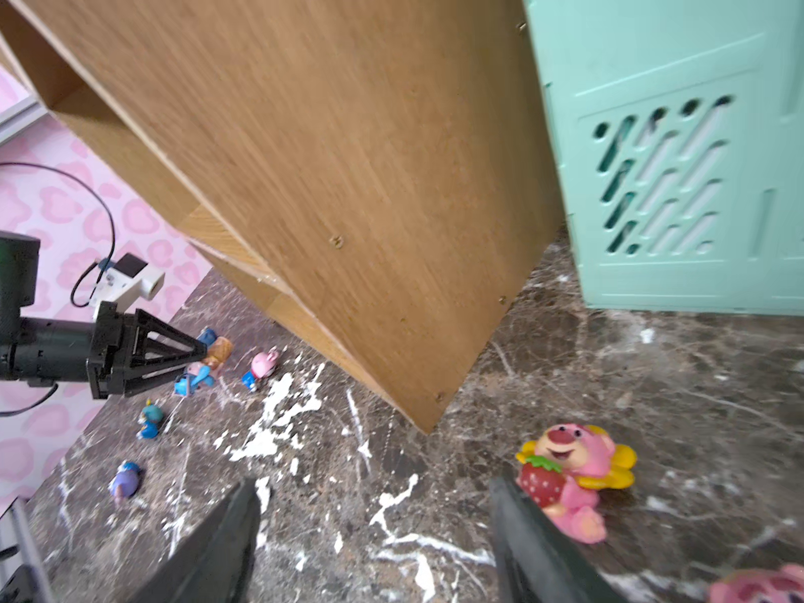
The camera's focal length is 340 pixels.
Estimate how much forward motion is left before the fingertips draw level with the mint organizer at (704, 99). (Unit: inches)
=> 4.0
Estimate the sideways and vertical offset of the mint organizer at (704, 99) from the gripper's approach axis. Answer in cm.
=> right 13.9, then up 9.6
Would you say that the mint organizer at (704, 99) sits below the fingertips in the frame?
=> no
